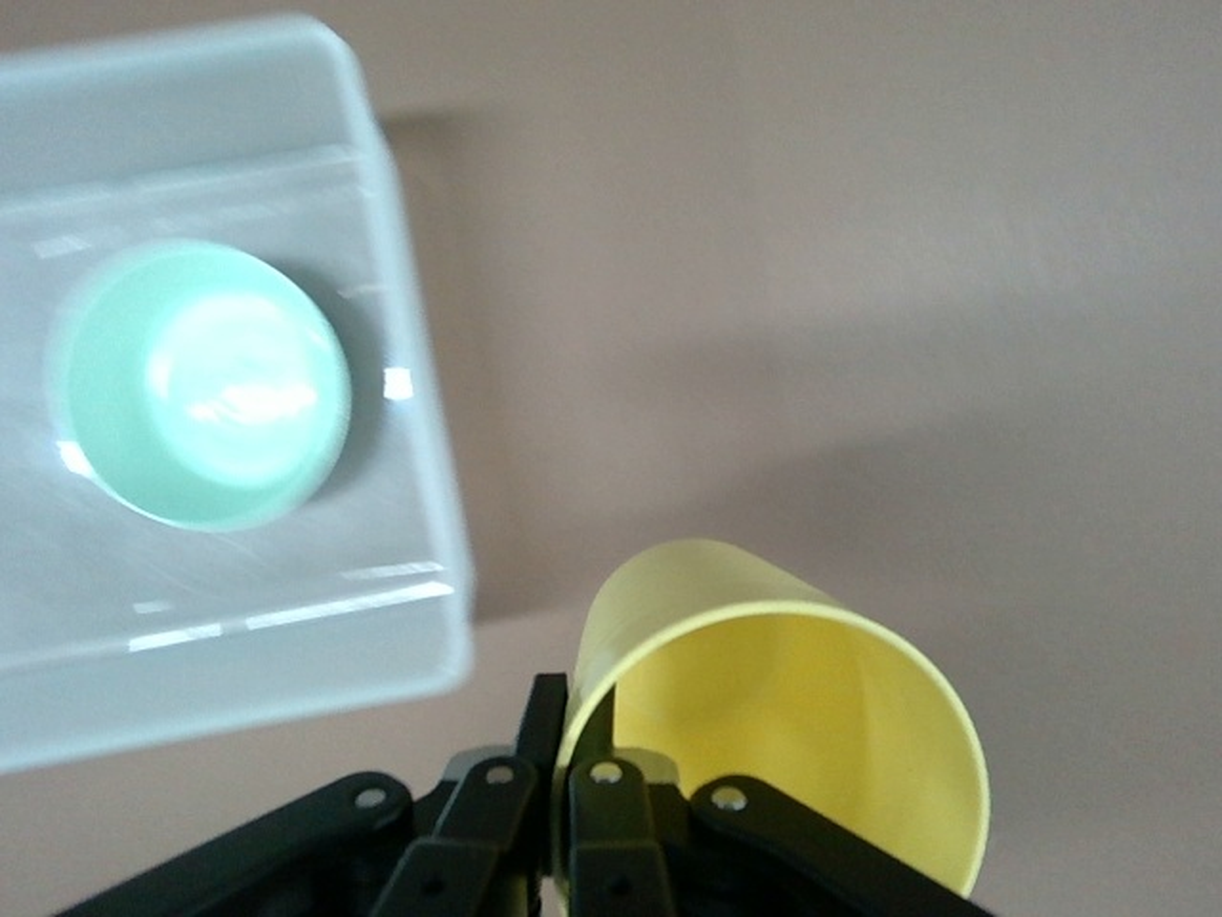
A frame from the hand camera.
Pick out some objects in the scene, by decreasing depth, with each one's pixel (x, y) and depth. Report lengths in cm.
1. clear plastic container: [121, 629], 36.2 cm
2. mint green cup: [201, 386], 35.1 cm

